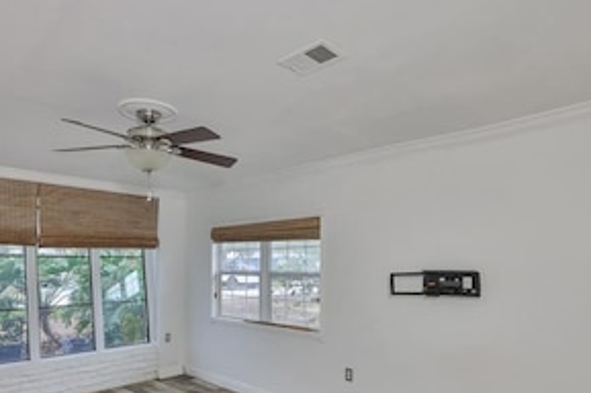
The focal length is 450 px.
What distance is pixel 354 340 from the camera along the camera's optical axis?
3872 mm

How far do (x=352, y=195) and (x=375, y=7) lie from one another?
2.35m

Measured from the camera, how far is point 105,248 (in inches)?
201

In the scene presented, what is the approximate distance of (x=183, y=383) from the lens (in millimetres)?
5132

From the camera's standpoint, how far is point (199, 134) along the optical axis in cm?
237

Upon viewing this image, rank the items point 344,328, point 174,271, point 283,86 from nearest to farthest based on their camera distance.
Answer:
point 283,86 < point 344,328 < point 174,271

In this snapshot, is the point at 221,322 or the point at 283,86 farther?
the point at 221,322

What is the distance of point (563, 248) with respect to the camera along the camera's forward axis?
2902mm

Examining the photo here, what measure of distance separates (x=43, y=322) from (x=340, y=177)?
3.51m

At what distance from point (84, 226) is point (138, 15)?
11.9 ft

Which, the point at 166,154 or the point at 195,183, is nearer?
the point at 166,154

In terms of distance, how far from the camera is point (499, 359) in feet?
9.98

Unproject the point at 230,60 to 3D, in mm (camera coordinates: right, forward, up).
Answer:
(-318, 2228, 612)

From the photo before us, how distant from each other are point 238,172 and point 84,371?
2.80 metres

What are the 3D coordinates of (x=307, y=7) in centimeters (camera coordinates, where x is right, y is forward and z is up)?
(4, 183, 69)

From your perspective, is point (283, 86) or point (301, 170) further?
point (301, 170)

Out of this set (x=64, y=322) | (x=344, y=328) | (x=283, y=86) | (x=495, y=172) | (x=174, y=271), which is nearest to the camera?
(x=283, y=86)

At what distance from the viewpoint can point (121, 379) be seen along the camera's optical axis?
4.98 m

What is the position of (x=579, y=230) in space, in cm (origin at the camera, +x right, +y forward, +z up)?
(173, 286, -24)

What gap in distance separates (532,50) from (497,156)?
46.2 inches

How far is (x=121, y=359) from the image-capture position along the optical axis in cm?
504

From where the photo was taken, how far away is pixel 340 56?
2226 mm

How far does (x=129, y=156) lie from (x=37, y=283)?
2823 millimetres
